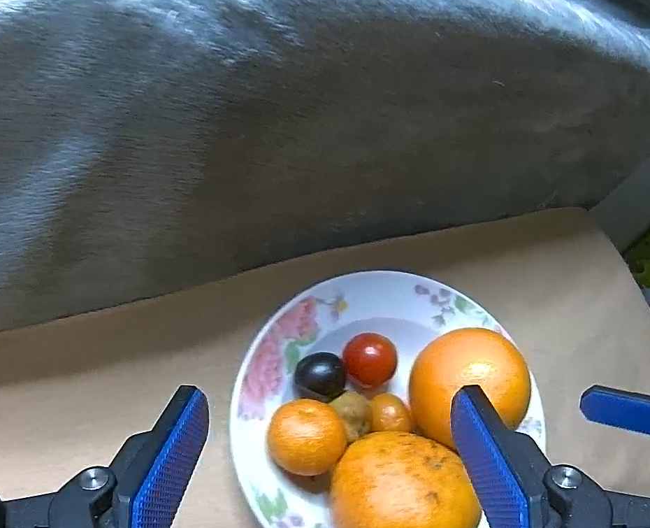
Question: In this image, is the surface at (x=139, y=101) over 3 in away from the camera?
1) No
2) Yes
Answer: 2)

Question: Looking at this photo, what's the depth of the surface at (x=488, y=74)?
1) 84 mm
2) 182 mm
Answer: 2)

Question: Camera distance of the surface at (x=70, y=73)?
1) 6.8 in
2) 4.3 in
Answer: 2)

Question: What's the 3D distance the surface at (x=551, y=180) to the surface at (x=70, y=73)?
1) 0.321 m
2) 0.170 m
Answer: 1)

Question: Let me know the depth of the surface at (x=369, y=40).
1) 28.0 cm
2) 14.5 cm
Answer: 2)

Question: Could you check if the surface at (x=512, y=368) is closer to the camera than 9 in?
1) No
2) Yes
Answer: 2)

